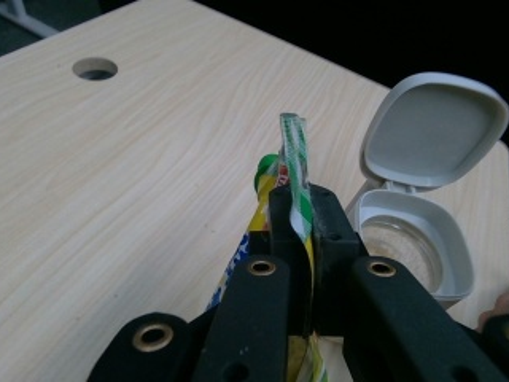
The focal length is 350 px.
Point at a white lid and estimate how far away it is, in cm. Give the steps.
Location: (441, 120)
Edge pixels: (373, 119), (495, 142)
Size in pixels = √((495 - 373)² + (142 - 119)²) = 124 px
Real size ≈ 7.6 cm
Distance = focal length × real size / size in pixels = 350 × 7.6 / 124 = 21.5 cm
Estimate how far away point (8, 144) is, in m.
0.315
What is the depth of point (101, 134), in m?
0.345
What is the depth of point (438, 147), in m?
0.221
